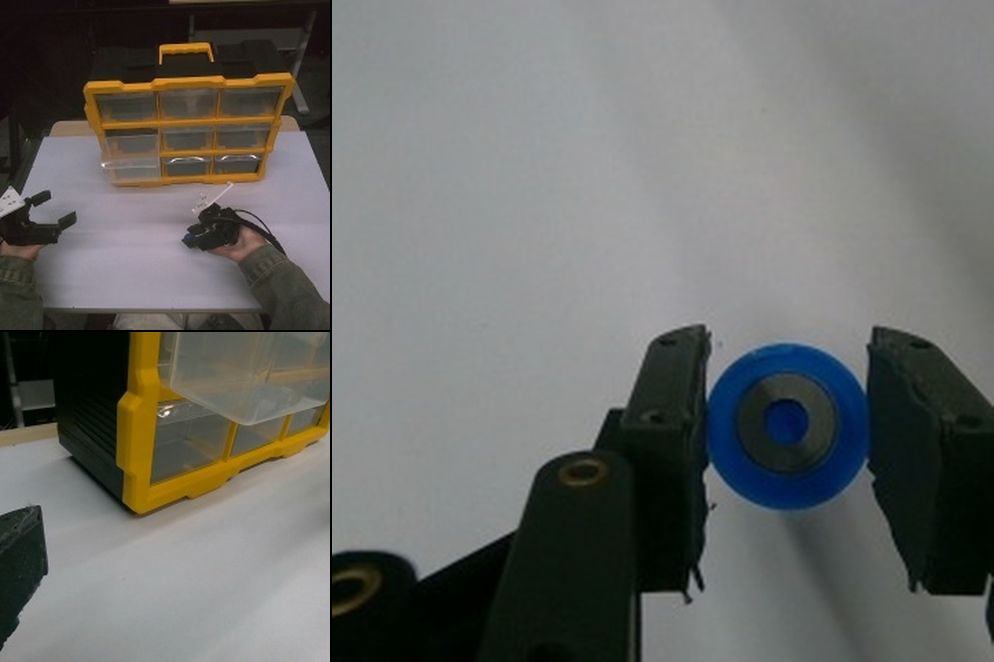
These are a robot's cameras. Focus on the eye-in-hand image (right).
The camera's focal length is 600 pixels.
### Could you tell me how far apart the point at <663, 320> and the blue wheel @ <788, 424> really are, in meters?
It comes to 0.073 meters.

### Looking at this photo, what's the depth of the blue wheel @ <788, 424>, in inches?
It's roughly 3.4 inches from the lens.

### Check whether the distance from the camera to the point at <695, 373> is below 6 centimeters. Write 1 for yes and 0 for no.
0

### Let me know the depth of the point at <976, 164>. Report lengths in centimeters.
About 15.0 centimeters.

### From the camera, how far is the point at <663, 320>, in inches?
Approximately 6.1 inches.

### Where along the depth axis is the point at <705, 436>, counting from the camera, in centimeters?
About 8.7 centimeters.

